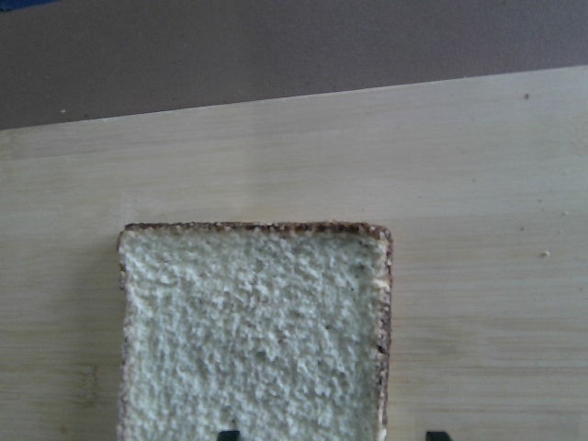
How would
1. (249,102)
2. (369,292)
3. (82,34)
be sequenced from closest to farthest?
(369,292), (249,102), (82,34)

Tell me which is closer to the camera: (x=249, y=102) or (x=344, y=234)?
(x=344, y=234)

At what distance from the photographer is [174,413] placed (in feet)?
0.550

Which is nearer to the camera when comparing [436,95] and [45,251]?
[436,95]

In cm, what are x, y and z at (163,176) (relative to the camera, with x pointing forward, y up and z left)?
(18.8, 1.9, 5.8)

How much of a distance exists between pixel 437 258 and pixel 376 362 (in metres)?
0.046

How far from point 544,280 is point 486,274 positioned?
2.1cm

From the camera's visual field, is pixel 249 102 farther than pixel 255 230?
Yes

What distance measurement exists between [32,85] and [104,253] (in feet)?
0.324

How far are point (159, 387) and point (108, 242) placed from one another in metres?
0.067

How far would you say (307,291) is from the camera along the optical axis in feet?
0.530

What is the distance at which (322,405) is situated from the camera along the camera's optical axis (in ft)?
0.521

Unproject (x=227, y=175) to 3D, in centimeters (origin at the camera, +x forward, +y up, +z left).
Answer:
(18.3, 1.9, 2.9)

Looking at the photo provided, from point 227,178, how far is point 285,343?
7.3cm

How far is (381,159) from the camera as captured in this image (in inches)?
6.78

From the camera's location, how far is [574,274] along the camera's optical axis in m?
0.157

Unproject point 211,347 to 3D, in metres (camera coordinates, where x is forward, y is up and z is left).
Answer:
(0.167, -0.051, 0.033)

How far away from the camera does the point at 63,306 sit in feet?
0.623

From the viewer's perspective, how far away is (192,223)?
0.562ft

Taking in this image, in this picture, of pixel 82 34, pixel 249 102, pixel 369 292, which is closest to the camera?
pixel 369 292

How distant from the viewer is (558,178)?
0.160 meters

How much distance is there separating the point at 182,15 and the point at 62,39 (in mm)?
65

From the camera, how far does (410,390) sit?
0.163 metres
